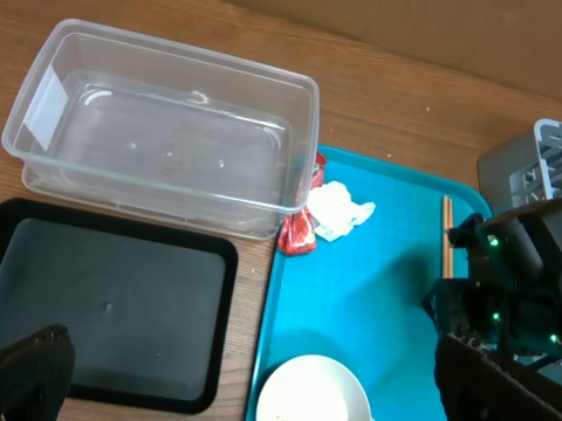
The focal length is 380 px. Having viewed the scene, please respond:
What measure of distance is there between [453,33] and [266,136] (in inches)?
14.05

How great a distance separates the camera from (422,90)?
25.78 inches

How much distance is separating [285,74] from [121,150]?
23.1 cm

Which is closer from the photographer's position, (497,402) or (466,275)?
(497,402)

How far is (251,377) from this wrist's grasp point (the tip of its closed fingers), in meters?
0.361

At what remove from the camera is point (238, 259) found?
1.485 ft

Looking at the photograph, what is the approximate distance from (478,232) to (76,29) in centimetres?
47.6

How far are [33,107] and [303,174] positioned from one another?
0.990ft

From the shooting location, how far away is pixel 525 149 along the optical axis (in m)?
0.544

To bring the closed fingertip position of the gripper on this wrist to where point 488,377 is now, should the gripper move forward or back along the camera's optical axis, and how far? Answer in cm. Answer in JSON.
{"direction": "back", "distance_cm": 1.7}

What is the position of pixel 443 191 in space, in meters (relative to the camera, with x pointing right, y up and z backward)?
(0.239, 0.029, -0.580)

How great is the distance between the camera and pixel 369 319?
0.483m

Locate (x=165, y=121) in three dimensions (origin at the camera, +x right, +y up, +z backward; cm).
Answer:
(-15.9, 12.3, -51.3)

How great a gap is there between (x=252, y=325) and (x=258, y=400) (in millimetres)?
80

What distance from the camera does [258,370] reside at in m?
0.421

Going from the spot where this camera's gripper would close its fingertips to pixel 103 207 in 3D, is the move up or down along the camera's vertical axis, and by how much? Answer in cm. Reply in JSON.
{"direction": "up", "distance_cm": 3.8}

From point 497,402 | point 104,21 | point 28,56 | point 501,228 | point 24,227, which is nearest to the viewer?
point 497,402

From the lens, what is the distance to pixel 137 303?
422mm

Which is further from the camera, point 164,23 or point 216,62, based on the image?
point 164,23

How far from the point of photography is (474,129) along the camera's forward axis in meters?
0.652

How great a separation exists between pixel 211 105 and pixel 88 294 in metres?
0.294

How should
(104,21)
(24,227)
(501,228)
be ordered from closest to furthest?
(501,228) → (24,227) → (104,21)

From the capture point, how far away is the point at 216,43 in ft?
1.934

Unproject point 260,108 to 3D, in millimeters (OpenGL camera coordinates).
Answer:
(-29, 142, -529)

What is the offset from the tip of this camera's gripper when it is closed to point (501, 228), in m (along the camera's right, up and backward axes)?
(0.191, 0.019, -0.233)

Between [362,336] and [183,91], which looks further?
[183,91]

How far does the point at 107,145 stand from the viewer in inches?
18.88
